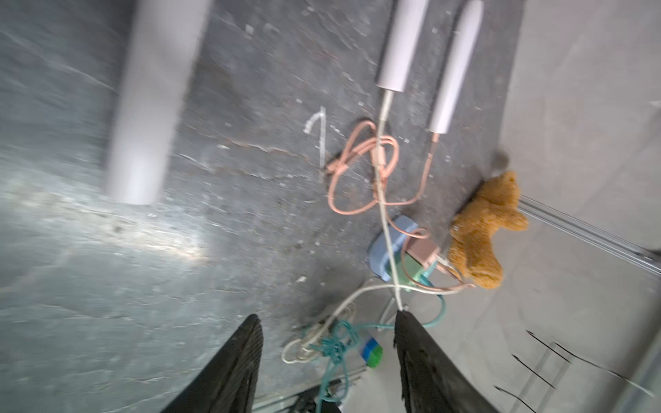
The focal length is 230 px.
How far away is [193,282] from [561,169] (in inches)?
32.19

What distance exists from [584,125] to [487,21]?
35.6cm

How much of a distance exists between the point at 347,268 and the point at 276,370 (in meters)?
0.19

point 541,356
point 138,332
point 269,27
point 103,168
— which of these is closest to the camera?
point 103,168

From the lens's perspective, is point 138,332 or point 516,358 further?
point 516,358

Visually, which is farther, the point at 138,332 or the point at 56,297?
the point at 138,332

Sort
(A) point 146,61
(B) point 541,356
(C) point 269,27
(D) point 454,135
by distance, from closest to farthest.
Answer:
(A) point 146,61 < (C) point 269,27 < (D) point 454,135 < (B) point 541,356

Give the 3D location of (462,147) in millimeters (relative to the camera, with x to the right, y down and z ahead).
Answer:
(260, -92, 451)

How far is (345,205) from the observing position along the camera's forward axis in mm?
282

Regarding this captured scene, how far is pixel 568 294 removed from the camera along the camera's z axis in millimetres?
652

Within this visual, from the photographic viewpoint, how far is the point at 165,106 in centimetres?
11.0

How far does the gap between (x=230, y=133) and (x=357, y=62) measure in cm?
12.1

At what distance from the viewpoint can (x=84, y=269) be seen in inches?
5.38

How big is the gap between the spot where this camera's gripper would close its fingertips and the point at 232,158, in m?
0.12

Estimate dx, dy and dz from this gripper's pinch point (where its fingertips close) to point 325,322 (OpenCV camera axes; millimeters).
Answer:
(-7, 141, 284)

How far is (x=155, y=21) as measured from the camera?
0.314 ft

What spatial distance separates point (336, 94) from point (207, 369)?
7.51 inches

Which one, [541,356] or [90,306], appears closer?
[90,306]

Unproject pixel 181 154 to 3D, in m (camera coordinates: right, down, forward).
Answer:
(-0.092, -0.025, 0.143)

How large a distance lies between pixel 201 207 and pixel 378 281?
0.40m

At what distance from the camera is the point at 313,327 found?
14.60 inches

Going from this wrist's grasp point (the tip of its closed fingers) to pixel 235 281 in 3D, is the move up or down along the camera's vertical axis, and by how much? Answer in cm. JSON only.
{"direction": "down", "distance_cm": 2.4}

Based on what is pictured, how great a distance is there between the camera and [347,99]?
8.22 inches

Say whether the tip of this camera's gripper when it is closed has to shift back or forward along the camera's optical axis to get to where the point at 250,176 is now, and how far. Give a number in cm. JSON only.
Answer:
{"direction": "forward", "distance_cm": 8.4}

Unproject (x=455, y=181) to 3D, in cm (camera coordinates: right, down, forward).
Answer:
(28.5, -3.4, 52.2)

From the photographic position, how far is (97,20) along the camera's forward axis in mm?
98

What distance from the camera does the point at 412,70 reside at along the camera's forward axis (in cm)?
25.1
